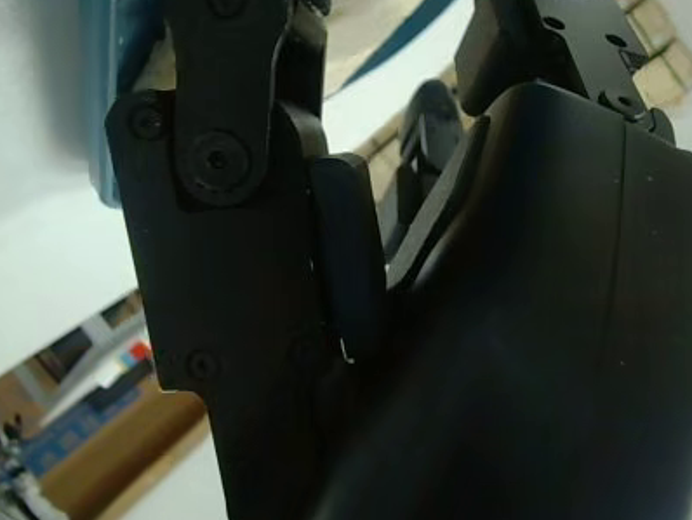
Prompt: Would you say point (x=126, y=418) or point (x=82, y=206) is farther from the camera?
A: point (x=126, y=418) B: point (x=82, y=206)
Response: A

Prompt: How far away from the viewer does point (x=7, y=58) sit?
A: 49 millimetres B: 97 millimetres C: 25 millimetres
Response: B

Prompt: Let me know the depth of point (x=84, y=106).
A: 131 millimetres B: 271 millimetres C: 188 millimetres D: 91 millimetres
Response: A

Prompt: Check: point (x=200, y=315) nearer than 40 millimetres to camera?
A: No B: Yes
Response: A

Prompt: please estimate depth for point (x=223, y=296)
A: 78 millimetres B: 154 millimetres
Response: A

